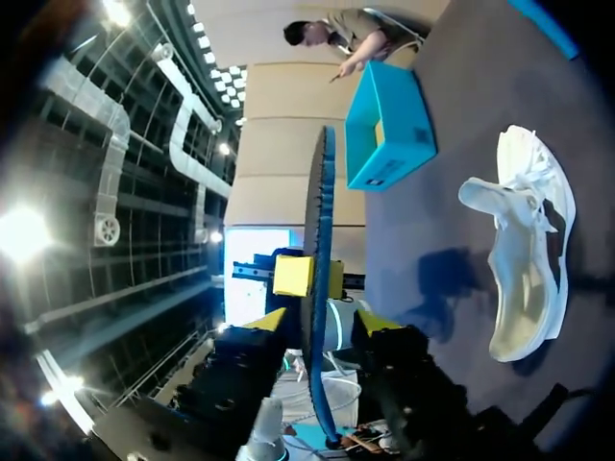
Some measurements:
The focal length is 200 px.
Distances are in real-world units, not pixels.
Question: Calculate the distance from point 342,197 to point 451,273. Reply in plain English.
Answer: Roughly 71.9 inches.

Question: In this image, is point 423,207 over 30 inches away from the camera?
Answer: No

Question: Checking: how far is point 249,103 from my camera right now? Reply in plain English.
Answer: That's 82.5 inches.

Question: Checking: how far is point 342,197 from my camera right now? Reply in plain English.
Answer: I'd estimate 83.5 inches.

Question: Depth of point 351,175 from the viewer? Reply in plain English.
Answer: Depth: 29.0 inches.

